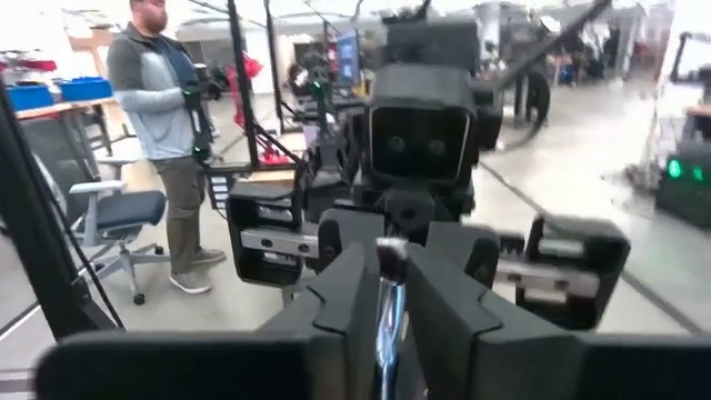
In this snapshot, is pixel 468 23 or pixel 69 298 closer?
pixel 468 23

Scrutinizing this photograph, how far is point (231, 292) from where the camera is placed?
2.225 metres

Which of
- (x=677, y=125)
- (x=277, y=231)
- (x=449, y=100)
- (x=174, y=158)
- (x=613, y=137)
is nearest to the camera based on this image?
(x=449, y=100)

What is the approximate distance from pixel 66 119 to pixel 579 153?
563.5cm

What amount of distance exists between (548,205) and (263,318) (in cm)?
251.0

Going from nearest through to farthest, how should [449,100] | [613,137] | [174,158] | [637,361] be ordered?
[637,361], [449,100], [174,158], [613,137]

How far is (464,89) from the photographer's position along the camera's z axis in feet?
0.524

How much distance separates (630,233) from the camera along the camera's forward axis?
2.588m

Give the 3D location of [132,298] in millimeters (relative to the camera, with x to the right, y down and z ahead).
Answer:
(-1389, 634, 2246)

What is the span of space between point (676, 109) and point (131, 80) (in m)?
4.181

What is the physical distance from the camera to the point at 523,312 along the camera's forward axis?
65mm

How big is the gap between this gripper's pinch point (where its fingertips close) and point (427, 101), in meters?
0.079

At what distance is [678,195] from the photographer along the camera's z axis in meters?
2.827

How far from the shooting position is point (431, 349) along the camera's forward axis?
3.27 inches

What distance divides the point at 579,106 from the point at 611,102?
411 millimetres

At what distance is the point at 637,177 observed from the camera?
348.2 cm

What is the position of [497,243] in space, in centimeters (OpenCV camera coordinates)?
(5.9, 1.9, 14.7)

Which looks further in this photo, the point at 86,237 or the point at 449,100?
the point at 86,237

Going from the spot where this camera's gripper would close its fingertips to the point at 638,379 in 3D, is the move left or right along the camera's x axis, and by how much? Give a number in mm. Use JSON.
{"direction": "right", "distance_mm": 17}

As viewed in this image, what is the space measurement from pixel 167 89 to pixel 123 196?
1001 mm

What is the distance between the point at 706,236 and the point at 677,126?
4.303 feet

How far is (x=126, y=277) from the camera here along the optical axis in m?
2.483

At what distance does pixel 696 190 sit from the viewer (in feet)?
8.806

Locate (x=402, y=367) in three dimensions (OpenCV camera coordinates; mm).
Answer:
(16, 55, 117)

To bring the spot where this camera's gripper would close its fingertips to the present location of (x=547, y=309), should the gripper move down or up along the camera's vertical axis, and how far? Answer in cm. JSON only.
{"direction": "down", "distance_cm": 3.6}

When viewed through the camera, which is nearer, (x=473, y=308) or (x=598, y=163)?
(x=473, y=308)

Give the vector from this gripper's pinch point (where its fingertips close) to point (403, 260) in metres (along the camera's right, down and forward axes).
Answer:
(0.005, 0.001, 0.000)
